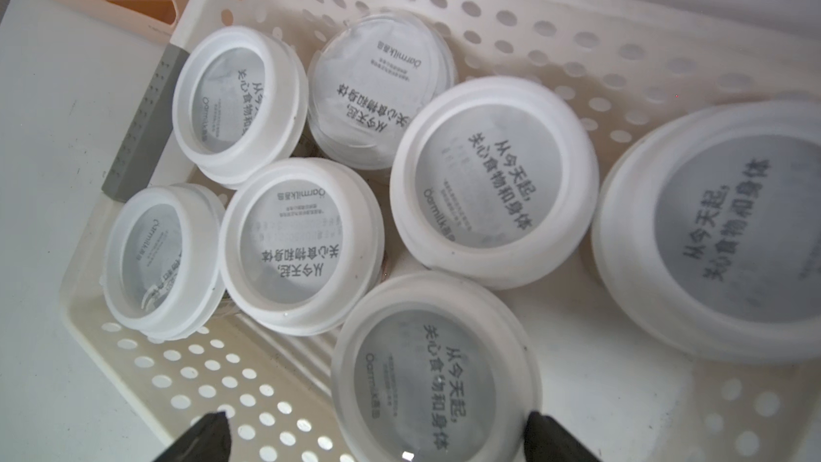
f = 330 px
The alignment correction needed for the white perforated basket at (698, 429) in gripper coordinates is 13.1 cm right and 3.3 cm down.
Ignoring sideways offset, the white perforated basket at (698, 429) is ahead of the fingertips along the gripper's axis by 2.6 cm.
